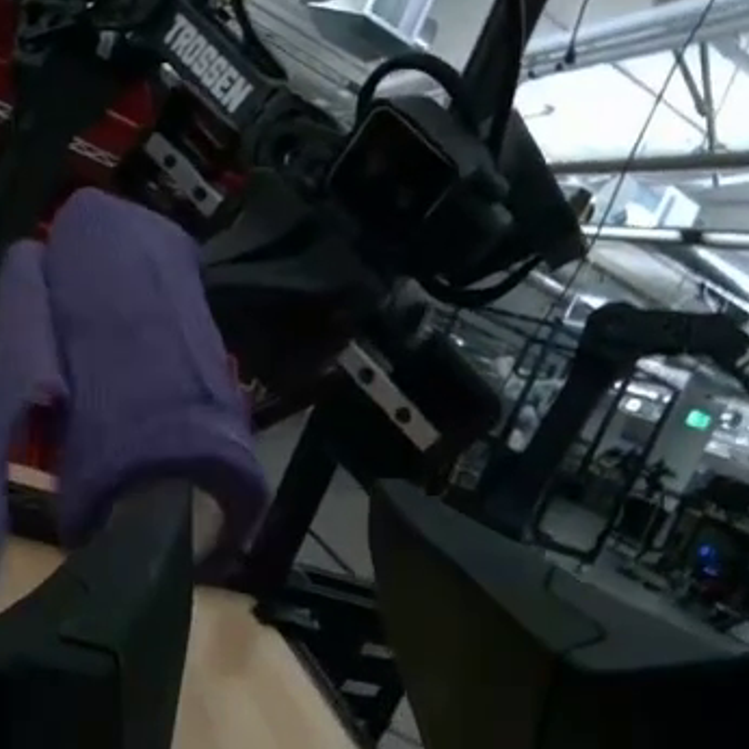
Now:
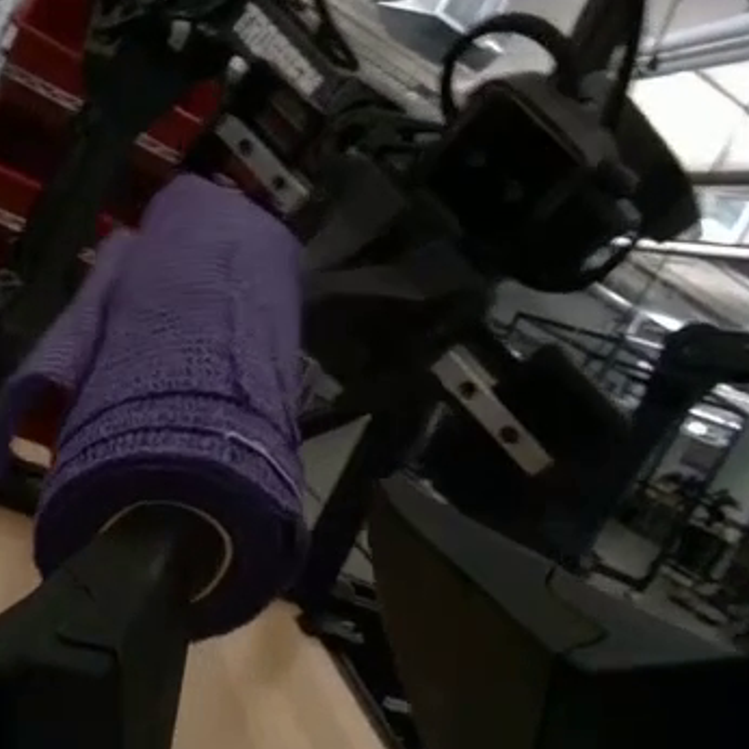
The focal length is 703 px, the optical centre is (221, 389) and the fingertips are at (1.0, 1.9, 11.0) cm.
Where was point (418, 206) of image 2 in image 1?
[321, 211]
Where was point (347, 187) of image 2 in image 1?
[257, 196]
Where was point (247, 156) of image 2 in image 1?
[171, 170]
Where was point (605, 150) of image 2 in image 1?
[479, 161]
